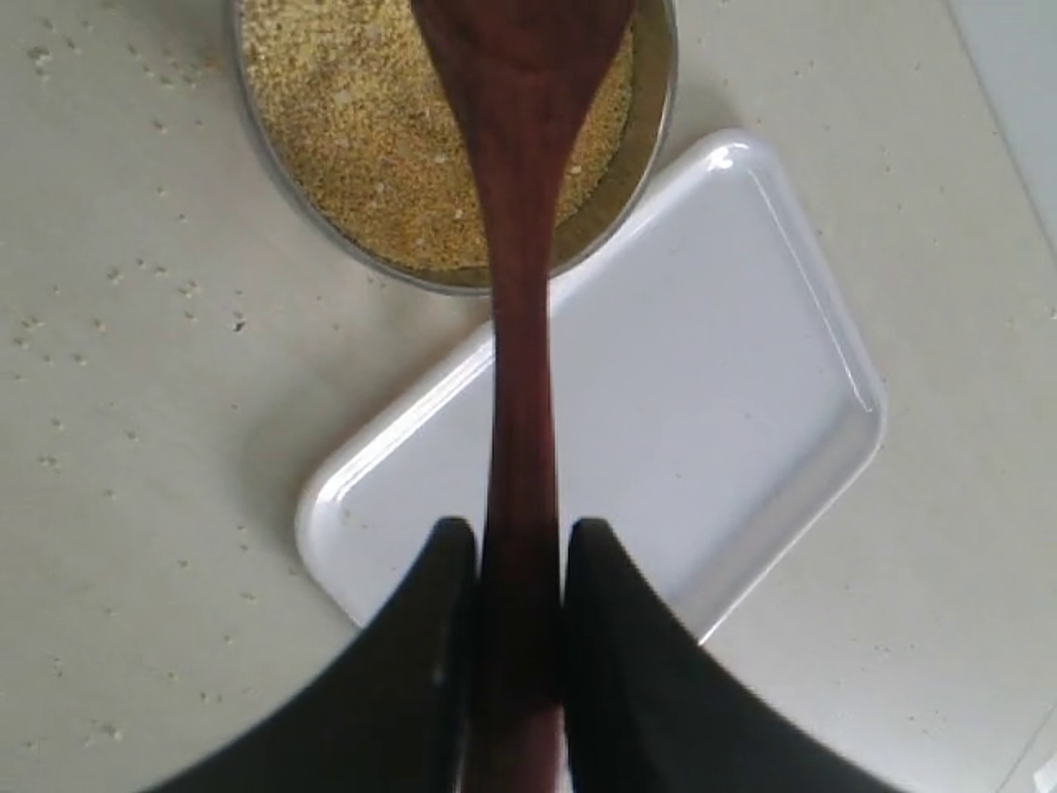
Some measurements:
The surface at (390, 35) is 43 millimeters above the table.
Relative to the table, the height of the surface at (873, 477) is 0 millimeters.
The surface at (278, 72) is 47 millimeters above the table.
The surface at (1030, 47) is 30 millimeters above the table.
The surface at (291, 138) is 45 millimeters above the table.
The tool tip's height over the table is 195 millimeters.
